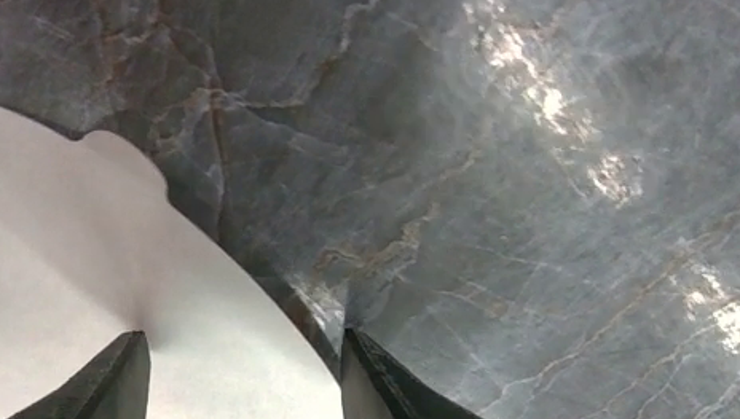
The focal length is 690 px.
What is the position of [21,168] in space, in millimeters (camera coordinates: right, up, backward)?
(-69, 9, -128)

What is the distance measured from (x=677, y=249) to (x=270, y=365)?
0.281ft

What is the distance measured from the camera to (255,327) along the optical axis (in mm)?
147

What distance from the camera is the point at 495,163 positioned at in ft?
0.441

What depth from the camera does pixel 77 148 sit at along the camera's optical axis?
0.127m

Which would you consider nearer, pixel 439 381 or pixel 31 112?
pixel 31 112

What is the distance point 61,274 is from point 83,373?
0.039 meters

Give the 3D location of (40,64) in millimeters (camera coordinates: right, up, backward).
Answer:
(-60, 27, -120)

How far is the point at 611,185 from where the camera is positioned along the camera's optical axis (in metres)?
0.138

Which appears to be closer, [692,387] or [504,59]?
[504,59]

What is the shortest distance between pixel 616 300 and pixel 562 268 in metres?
0.014

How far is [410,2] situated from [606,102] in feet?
0.129

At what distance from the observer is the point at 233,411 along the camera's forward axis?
15.7 centimetres

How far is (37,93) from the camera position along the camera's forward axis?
12.2 cm

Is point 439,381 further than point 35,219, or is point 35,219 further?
point 439,381

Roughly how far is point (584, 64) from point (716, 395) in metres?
0.084

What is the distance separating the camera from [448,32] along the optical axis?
12.4 centimetres

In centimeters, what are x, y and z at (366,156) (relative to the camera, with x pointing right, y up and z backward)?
(-0.1, 1.0, -13.2)

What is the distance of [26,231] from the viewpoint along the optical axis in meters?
0.134

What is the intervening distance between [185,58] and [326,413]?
0.087 m

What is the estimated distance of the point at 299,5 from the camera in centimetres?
12.0
